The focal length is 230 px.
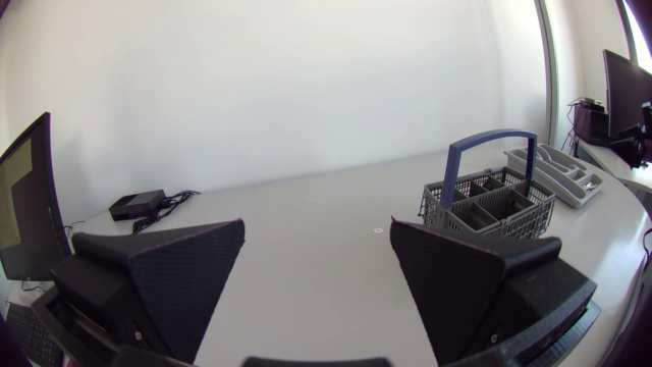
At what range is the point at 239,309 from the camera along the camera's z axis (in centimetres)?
30.4

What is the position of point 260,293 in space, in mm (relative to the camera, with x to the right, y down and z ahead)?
(-94, 212, 337)

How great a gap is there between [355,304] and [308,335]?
8.5 centimetres

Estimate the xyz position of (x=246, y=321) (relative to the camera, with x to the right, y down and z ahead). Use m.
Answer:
(-0.106, 0.234, 0.280)

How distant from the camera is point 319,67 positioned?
0.71 m

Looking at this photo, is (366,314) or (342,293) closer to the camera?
(366,314)

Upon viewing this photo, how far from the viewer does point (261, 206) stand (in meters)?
0.64

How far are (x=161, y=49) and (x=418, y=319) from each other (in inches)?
39.78

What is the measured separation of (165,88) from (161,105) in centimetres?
6.5

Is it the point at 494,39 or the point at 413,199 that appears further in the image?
the point at 494,39

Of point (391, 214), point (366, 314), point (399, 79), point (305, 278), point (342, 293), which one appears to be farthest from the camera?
point (399, 79)

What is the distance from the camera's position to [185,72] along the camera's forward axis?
0.66 metres

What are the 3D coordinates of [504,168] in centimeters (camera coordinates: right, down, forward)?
(38.8, 0.5, 35.9)

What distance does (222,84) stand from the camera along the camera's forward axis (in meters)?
0.69

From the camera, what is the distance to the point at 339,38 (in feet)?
2.23

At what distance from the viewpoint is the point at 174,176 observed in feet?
2.52

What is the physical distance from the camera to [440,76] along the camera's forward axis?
75.2cm

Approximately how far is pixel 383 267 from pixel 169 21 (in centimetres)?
97.1

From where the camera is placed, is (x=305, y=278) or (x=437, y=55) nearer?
(x=305, y=278)

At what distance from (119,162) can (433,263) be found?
42.91 inches

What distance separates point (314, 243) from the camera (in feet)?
1.48

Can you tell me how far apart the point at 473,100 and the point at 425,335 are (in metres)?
0.93

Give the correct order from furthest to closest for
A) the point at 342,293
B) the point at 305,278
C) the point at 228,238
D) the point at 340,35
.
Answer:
1. the point at 340,35
2. the point at 305,278
3. the point at 342,293
4. the point at 228,238
